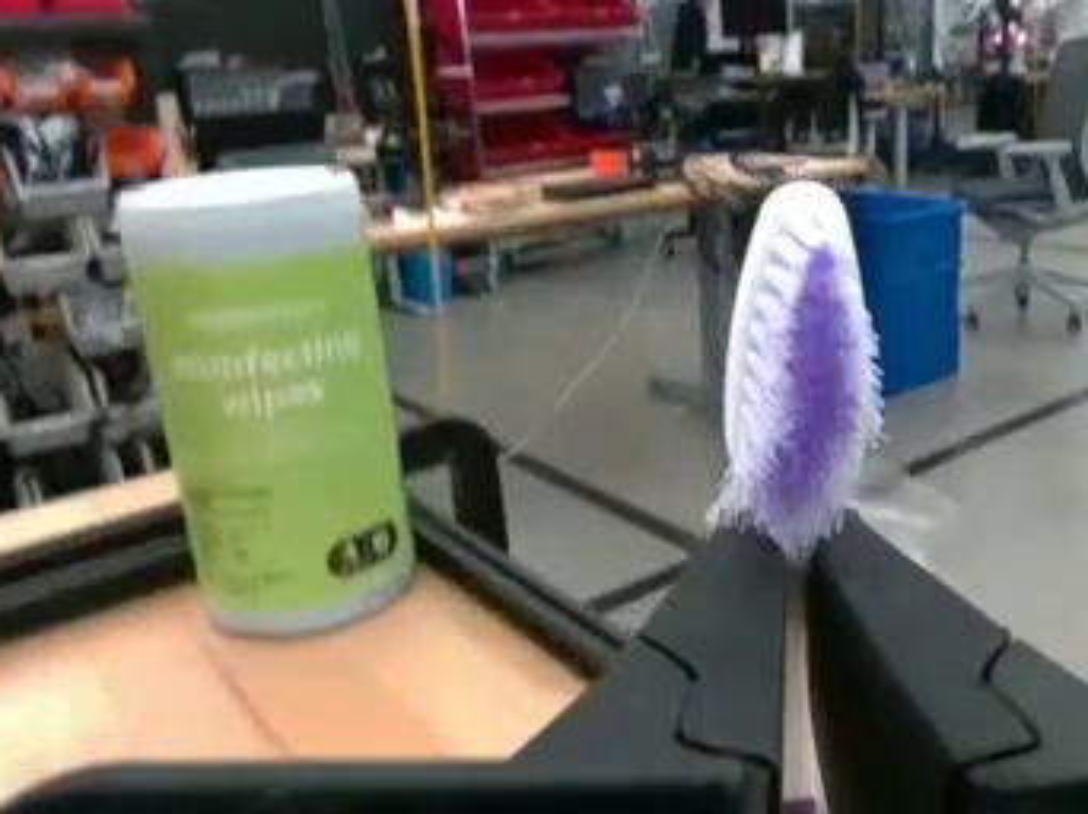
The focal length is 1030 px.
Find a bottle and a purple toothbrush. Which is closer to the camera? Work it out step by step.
Bottle: pixel (268, 386), depth ≈ 45.5 cm
Purple toothbrush: pixel (796, 386), depth ≈ 9.6 cm
Depths: 9.6 < 45.5
Answer: purple toothbrush
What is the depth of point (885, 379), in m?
3.339
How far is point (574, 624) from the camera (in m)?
0.458
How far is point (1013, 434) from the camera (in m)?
2.982
